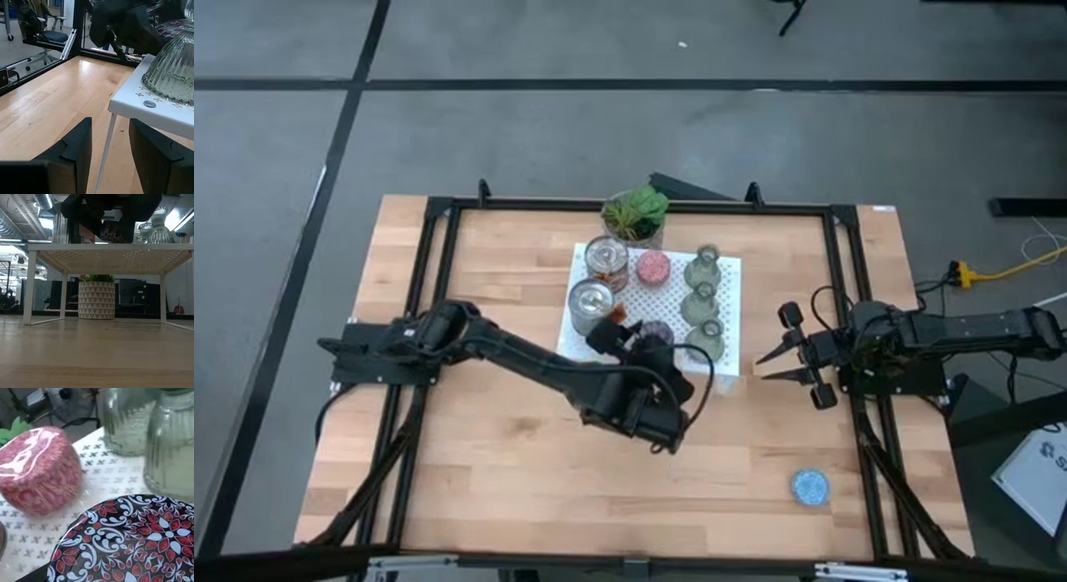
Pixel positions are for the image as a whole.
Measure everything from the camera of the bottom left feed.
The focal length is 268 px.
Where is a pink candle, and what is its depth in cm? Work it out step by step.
Position in the image: (34, 468)
Endpoints: (1, 495), (75, 450)
Size in the image = √((75 - 1)² + (495 - 450)²) = 87 px
True size ≈ 5.9 cm
Depth = focal length × true size / size in the image = 268 × 5.9 / 87 = 18.2 cm
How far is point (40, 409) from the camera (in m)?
3.012
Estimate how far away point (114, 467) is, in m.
0.210
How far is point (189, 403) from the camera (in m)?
0.138
